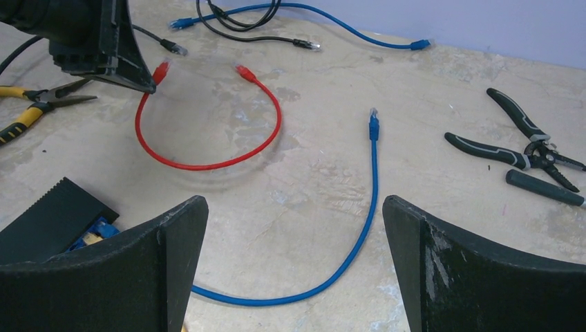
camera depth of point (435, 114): 0.419 m.
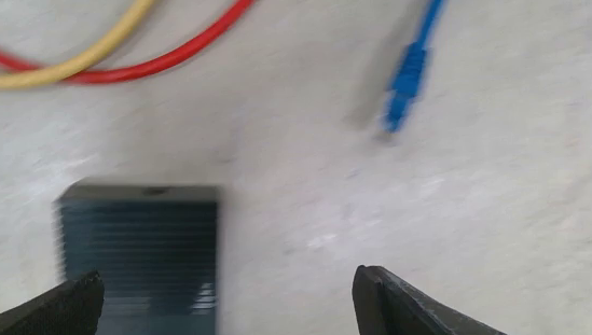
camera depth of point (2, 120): 0.188 m.
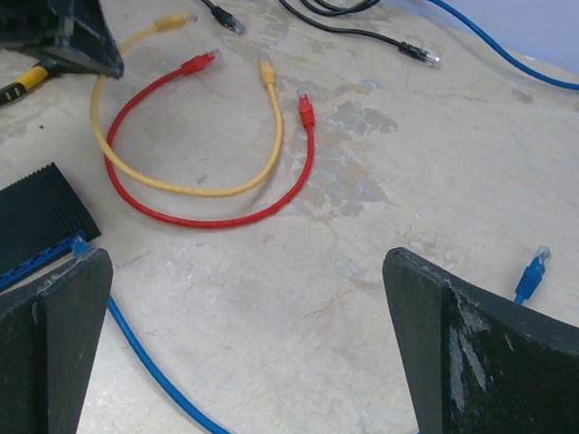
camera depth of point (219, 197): 0.392 m.
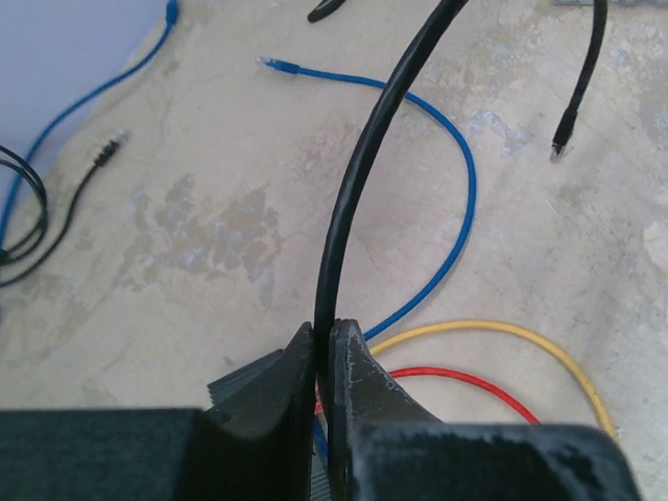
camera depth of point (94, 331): 0.427 m.
